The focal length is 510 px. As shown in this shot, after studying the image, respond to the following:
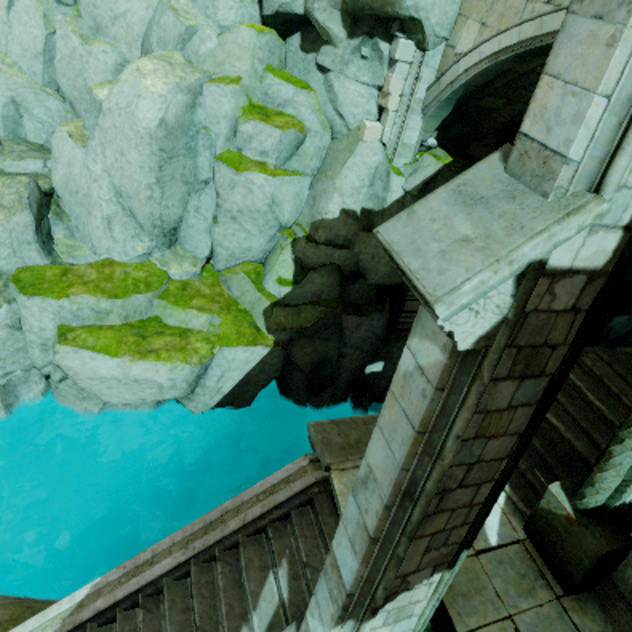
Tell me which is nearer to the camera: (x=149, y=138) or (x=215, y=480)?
(x=149, y=138)

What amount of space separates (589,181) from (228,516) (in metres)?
7.12

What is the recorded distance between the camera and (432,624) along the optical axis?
6.48m

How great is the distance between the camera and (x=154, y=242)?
1429 cm

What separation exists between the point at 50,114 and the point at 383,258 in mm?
11764

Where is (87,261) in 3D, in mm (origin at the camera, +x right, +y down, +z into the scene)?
(-5920, -1537, 14096)

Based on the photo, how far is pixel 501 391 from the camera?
3578 millimetres

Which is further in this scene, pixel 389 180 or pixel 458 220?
pixel 389 180

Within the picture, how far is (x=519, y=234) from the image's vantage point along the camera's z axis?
2.79m

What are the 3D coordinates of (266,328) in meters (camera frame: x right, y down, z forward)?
(-1.26, 0.25, 14.22)

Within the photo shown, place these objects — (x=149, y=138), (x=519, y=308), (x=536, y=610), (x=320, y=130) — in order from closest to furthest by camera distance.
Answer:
1. (x=519, y=308)
2. (x=536, y=610)
3. (x=149, y=138)
4. (x=320, y=130)

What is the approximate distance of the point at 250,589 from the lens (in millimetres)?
7404

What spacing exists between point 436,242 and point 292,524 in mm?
6024

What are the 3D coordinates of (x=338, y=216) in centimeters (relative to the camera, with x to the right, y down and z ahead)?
(65, -273, 1357)

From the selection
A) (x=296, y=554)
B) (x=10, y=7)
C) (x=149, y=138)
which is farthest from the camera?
(x=10, y=7)

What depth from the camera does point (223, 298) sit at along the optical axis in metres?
14.8

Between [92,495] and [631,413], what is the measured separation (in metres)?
11.9

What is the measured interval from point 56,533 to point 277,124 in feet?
35.3

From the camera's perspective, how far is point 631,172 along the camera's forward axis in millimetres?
2681

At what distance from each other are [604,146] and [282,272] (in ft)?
39.1

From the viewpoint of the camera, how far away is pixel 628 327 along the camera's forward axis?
57.6ft

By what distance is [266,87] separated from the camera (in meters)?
13.6

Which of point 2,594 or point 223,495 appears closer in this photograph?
point 2,594
